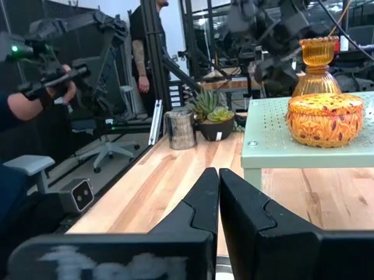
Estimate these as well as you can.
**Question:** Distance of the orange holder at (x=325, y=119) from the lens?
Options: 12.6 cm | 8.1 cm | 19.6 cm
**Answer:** 19.6 cm

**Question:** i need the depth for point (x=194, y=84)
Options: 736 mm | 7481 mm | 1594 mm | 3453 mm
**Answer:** 736 mm

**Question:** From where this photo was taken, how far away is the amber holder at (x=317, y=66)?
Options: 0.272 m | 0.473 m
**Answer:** 0.272 m

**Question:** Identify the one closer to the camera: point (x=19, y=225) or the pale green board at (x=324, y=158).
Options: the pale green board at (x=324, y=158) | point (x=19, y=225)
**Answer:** the pale green board at (x=324, y=158)

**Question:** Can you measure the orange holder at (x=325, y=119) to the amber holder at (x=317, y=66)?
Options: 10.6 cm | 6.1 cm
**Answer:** 10.6 cm

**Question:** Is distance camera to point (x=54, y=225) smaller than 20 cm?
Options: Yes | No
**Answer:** No

